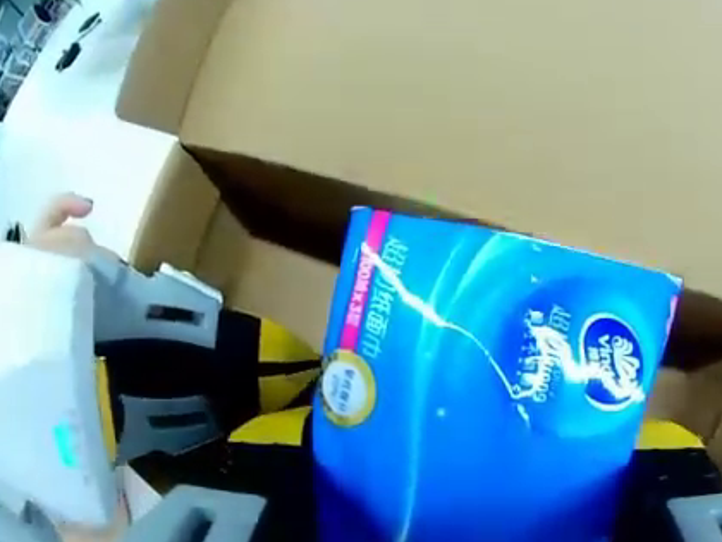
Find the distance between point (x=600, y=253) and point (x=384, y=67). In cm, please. roughly 9.6 centimetres
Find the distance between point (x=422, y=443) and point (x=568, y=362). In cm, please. roughly 3.6 centimetres
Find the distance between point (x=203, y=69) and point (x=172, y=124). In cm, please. roughly 2.9 centimetres
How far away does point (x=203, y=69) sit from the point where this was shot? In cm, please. roughly 14.2 centimetres
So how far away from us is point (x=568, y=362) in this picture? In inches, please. roughly 2.5 inches
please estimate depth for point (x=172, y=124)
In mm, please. roughly 146 millimetres
